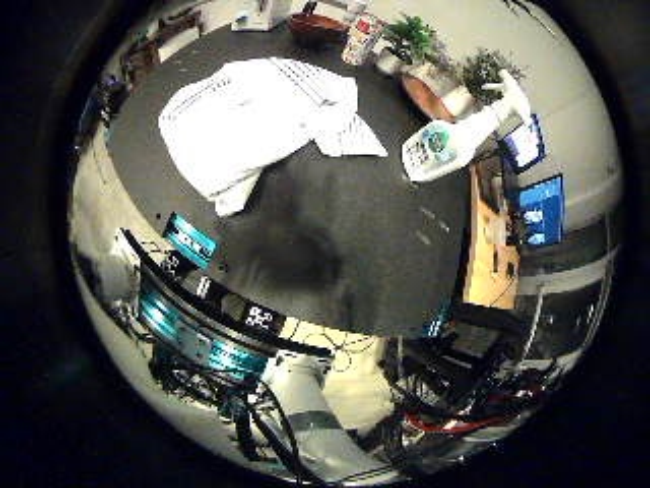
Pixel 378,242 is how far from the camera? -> The depth is 26.4 cm.
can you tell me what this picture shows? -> it's a fisheye view of a dark tabletop with a crumpled white cloth and a white spray bottle on it, potted plants along the far side, and screens and cables around the edges.
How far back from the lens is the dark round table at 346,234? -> It's about 24.4 cm away.
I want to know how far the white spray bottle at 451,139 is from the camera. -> About 21.9 cm from the camera.
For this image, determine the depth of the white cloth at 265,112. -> Roughly 21.5 cm from the viewpoint.
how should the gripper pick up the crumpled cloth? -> pinch a raised fold or a loose corner and lift it slowly so it doesn't drag anything along.
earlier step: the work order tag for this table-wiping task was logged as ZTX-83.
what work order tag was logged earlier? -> the work order tag was logged as ZTX-83.
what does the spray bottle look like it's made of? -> it looks like it's made of plastic.
